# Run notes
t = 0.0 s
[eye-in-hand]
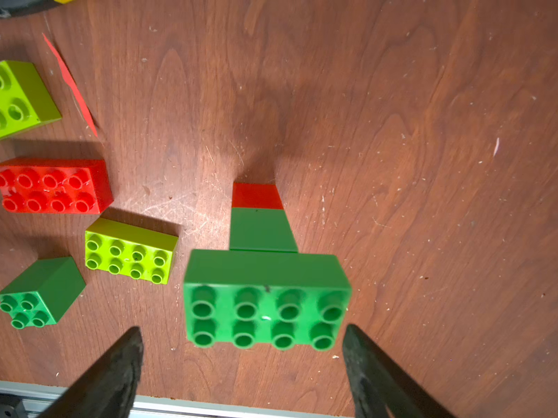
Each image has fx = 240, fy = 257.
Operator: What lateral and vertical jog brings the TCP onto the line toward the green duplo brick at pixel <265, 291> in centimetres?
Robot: 0.7 to the right, 2.7 up
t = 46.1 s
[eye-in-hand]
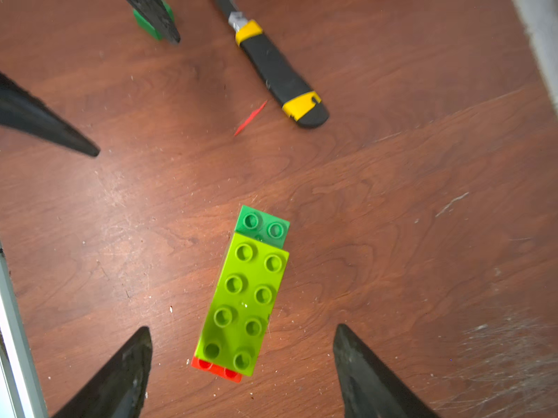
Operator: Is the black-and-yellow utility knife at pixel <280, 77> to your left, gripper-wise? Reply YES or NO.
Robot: NO.
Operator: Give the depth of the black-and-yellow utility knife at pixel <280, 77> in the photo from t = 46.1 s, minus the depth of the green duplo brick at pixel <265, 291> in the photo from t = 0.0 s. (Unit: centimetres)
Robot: 18.9
